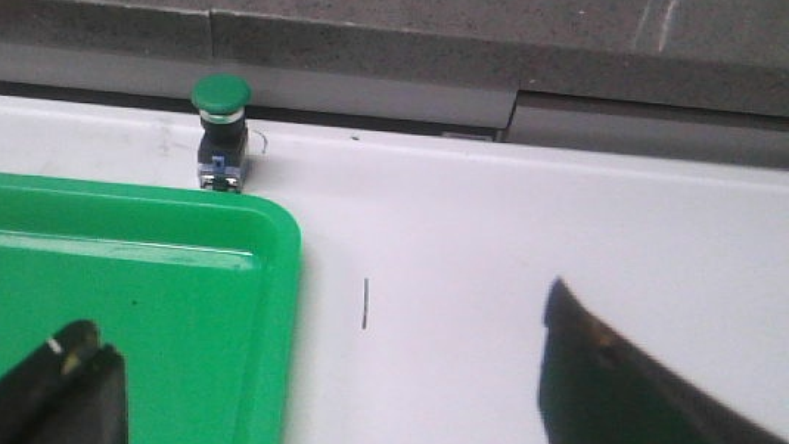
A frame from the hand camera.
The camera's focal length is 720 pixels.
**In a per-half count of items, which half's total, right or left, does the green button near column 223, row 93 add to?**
left

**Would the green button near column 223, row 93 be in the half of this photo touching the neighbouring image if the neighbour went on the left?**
yes

